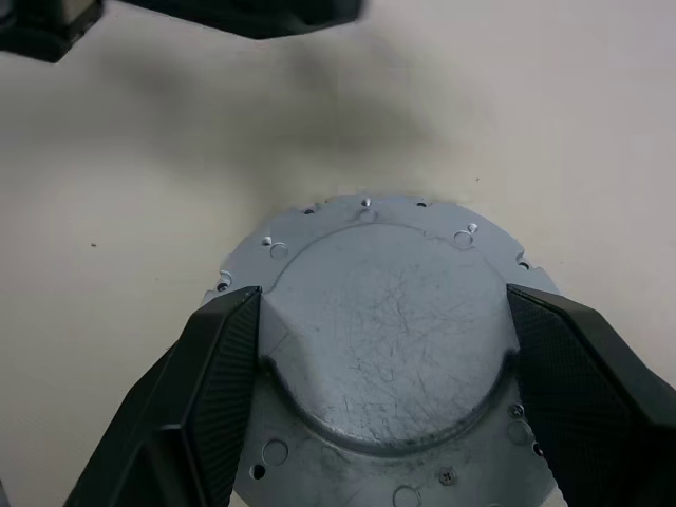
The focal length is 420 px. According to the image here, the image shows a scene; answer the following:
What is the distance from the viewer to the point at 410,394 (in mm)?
84

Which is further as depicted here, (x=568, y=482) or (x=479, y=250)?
(x=479, y=250)

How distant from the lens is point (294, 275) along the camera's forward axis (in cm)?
10.2

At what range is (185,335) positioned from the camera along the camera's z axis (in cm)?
7.0

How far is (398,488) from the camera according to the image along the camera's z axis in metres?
0.077

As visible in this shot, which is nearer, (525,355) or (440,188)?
(525,355)

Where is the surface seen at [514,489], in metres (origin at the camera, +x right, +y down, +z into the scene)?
(0.034, 0.045, 0.078)

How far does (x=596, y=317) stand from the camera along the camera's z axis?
7.3cm

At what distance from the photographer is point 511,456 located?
0.264 ft

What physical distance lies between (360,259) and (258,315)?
28 mm

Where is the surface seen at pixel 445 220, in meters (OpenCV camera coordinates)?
(0.031, -0.009, 0.116)

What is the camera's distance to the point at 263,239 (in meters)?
0.115

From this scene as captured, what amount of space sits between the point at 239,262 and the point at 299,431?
47 mm

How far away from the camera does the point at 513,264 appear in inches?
4.25

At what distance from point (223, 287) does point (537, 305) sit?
0.073 meters

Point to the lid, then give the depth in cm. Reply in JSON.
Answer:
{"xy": [387, 318], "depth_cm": 9.4}

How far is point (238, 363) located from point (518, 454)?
0.187ft
